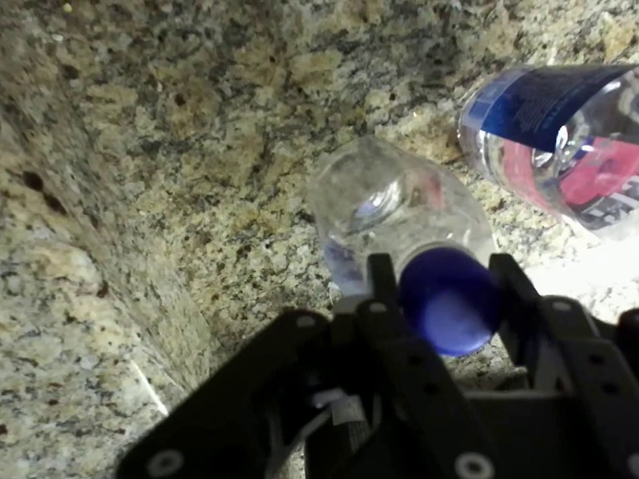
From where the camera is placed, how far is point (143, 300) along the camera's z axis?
10.33 inches

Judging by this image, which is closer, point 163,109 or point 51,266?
point 51,266

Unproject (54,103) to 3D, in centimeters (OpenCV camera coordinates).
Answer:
(-13.7, -7.1, 26.6)

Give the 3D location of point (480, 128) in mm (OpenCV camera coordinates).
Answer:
(87, -61, 259)

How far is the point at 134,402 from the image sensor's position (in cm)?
21.6

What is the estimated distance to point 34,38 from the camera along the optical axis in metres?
0.274

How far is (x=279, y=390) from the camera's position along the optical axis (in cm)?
10.3

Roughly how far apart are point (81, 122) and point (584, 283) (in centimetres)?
34.8

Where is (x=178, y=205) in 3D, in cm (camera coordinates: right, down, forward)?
(-8.6, -2.1, 30.8)

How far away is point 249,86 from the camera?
28.8 cm

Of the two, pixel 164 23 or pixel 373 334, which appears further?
pixel 164 23

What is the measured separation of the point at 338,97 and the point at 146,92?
4.33 inches

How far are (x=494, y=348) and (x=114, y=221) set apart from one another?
274 millimetres

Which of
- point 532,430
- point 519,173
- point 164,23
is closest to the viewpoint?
point 532,430

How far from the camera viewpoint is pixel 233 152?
300mm

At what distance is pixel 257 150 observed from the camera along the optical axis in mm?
300

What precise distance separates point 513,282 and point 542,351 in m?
0.028

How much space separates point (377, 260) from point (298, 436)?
0.064m

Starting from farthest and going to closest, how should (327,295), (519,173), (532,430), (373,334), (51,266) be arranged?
(327,295) > (519,173) > (51,266) > (373,334) > (532,430)

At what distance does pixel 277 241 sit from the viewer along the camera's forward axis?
1.051ft

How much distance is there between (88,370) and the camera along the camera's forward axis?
209 millimetres

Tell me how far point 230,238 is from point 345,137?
9.7cm

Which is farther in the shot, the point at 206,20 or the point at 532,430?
the point at 206,20
